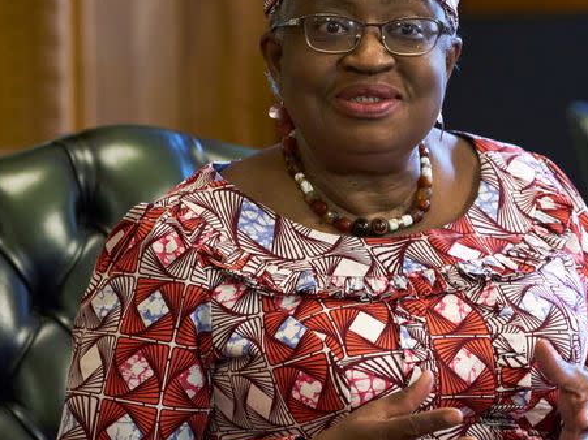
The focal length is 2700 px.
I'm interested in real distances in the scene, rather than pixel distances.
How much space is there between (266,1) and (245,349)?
16.8 inches

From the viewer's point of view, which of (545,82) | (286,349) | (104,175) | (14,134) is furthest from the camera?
(545,82)

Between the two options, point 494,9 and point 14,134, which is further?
point 494,9

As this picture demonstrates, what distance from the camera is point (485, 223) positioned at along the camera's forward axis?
291 centimetres

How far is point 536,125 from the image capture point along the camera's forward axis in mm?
6307

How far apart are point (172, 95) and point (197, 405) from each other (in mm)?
3224

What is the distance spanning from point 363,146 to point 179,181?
0.84m

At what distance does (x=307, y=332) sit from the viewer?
266cm

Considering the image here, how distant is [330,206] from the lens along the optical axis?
290 centimetres

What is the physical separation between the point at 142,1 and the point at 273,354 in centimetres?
316

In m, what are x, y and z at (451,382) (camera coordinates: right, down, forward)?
(0.16, 0.16, 2.67)

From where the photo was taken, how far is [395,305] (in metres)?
2.70

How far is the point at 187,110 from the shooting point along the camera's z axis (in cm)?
595

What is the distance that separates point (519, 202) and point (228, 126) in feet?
10.1

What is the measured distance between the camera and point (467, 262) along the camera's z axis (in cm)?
278

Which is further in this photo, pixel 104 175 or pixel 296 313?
pixel 104 175

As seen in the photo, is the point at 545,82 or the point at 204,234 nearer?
the point at 204,234

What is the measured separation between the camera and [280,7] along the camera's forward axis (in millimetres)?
2870

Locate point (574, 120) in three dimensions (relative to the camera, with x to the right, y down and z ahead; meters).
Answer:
(0.45, -0.16, 4.39)

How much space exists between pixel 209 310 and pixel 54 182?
0.86m

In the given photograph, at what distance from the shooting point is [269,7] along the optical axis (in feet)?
9.50

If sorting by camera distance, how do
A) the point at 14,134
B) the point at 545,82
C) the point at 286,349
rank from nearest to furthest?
the point at 286,349 < the point at 14,134 < the point at 545,82

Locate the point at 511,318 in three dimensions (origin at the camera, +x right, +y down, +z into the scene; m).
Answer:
(0.22, 0.10, 2.74)
